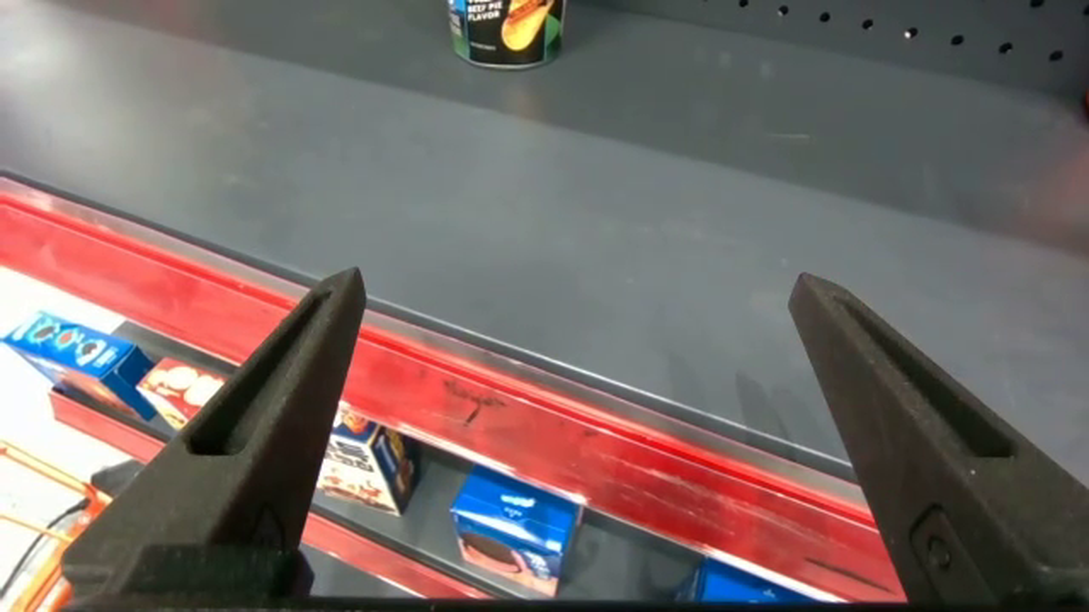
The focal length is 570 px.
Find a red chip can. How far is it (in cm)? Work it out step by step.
Position in the image: (507, 31)
Opposite edges: (453, 34), (562, 34)
Size in the image = 562 - 453 = 109 px
Real size ≈ 6.0 cm
Depth = focal length * real size / size in the image = 570 * 6.0 / 109 = 31.4 cm
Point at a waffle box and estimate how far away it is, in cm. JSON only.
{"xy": [92, 362], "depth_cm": 51.8}
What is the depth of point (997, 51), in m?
0.34
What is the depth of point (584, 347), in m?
0.19
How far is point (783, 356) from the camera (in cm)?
18.9
